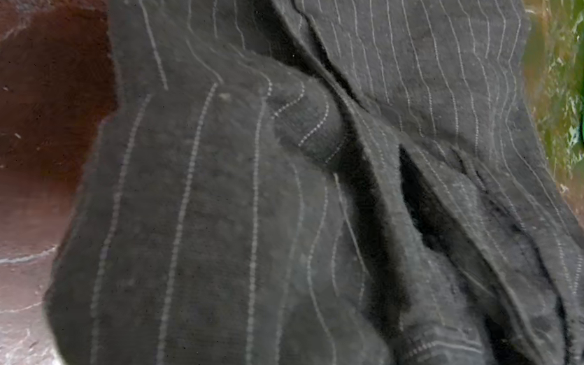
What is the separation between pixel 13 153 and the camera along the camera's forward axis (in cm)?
17.4

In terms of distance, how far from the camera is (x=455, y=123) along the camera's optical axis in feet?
0.796

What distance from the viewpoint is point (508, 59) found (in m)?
0.290

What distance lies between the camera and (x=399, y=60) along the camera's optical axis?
0.812 feet

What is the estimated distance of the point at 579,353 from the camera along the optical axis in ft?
0.618

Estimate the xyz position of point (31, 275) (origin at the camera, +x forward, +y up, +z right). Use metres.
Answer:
(0.183, -0.032, -0.097)

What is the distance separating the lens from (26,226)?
17.9 cm

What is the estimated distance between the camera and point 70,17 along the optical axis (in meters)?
0.179

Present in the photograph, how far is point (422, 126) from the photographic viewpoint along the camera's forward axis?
0.788 feet

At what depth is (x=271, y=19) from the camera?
0.209m
